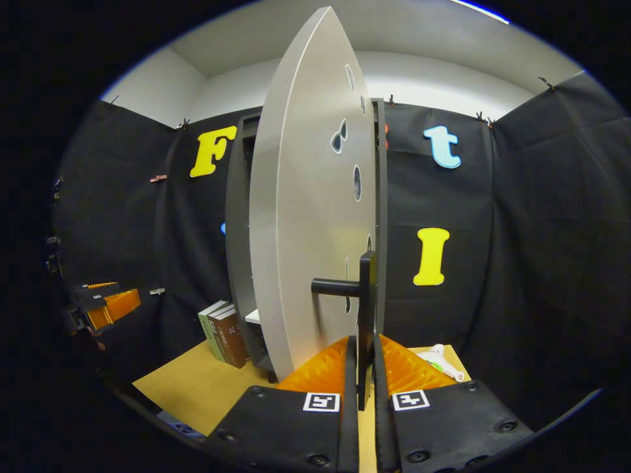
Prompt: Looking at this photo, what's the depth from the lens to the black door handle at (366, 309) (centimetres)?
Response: 10.7

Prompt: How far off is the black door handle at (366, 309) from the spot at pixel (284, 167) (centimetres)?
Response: 9.6

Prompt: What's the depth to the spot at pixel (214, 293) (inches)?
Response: 35.7

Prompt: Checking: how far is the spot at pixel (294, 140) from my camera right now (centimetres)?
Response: 10.6

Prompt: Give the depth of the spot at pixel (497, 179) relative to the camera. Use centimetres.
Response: 73.5

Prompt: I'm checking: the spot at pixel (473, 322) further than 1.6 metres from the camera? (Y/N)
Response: N

